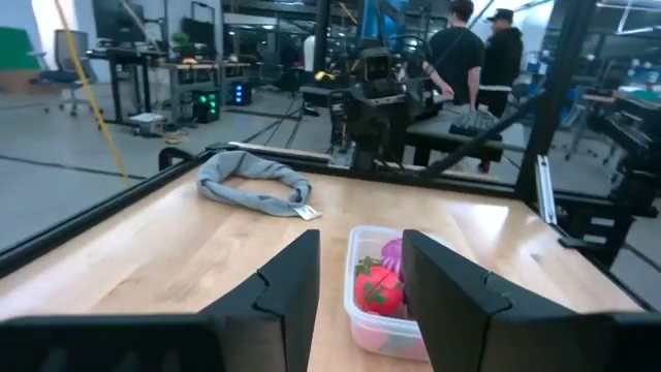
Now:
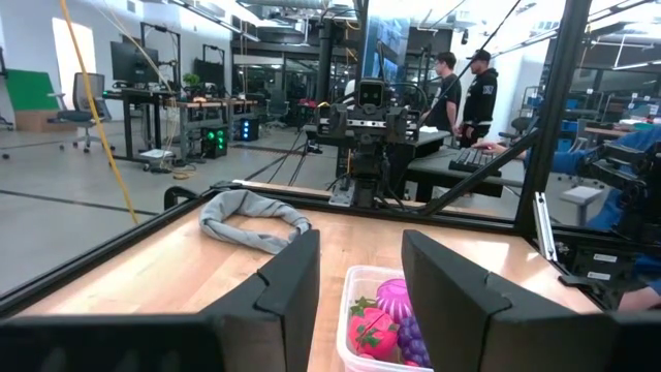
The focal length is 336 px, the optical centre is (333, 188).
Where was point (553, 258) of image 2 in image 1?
[552, 222]
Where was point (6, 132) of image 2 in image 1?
out of view
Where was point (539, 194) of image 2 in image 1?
[542, 158]
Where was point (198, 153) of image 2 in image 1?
[190, 117]
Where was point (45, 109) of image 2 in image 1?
[26, 68]
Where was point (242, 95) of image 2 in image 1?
[233, 57]
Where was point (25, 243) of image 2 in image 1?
[16, 207]
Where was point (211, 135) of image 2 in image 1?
[202, 99]
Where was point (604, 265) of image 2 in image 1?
[602, 228]
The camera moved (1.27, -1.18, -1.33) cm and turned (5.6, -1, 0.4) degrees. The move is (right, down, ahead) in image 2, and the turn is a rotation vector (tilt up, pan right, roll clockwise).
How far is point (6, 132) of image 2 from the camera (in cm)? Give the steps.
Same point in image 1: out of view, so can't triangulate
Estimated depth ~ 433.7 cm
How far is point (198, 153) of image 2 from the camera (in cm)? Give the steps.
Same point in image 1: (190, 117)
Lens distortion: small
Corrected for the turn = (190, 117) rotated by (-5.6, 1, -0.4) degrees = (199, 152)
Parallax in x = 199 - 198 = 1 px, too small to triangulate
Estimated depth ~ 425.9 cm
